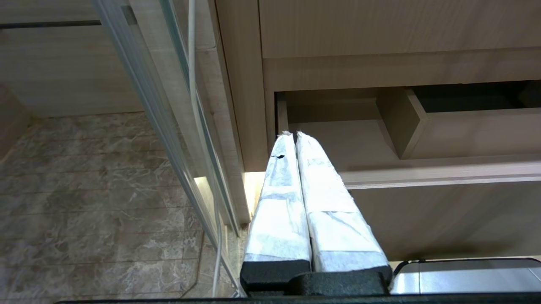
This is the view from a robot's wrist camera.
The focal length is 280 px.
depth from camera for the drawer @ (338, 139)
65.3 centimetres
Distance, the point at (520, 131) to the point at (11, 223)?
132.0 centimetres
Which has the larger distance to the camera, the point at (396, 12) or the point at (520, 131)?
the point at (520, 131)
